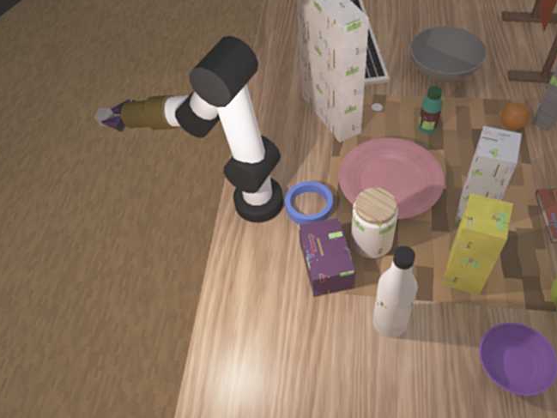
**Question:** Please tell me whether the box at 326,257 or the plate at 393,173 is farther from the camera. Return JSON.
**Answer:** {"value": "plate"}

**Question:** What's the camera's distance to the bottle at 431,111? Report lengths in m. Return JSON.
**Answer:** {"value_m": 1.15}

**Question:** How long would a straight line from the box at 326,257 to pixel 511,299 be? Report lengths in m. Return JSON.
**Answer:** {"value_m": 0.34}

**Question:** Not the pixel distance, the real one: how far is the plate at 393,173 from the bottle at 431,111? Report lengths in m. Return JSON.
**Answer:** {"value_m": 0.16}

